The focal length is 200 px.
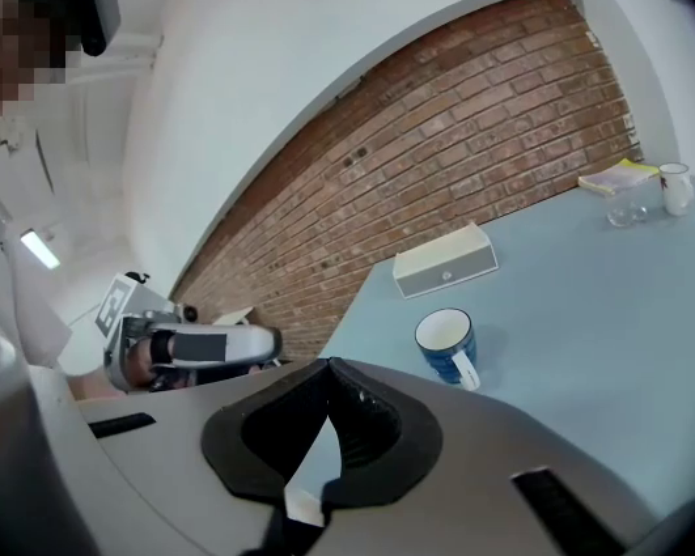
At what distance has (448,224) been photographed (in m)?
0.68

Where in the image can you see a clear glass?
(624, 207)

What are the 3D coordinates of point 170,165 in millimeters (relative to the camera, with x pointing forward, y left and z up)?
(911, 1186, 753)

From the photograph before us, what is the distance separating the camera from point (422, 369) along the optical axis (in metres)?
0.31

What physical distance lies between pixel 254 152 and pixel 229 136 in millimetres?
177

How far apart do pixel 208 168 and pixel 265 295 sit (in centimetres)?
92.9

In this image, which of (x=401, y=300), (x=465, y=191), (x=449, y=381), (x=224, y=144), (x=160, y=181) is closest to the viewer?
(x=449, y=381)

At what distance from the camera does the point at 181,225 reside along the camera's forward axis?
1.21 m

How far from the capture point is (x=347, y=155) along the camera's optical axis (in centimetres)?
68.7

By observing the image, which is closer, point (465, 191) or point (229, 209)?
point (465, 191)

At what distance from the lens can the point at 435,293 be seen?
18.57 inches

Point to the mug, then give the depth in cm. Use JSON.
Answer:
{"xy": [448, 343], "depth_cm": 22.6}

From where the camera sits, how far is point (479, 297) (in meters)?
0.37

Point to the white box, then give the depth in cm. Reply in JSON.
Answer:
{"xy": [445, 257], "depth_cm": 44.2}

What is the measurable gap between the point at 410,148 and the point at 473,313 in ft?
1.87

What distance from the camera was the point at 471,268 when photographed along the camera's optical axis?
42.2 cm

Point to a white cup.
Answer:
[674, 187]

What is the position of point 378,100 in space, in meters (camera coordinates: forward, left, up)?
(0.539, -0.124, 0.616)

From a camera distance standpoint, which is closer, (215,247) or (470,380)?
(470,380)

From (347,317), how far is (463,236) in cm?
39.8

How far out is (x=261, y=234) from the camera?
1.09 metres
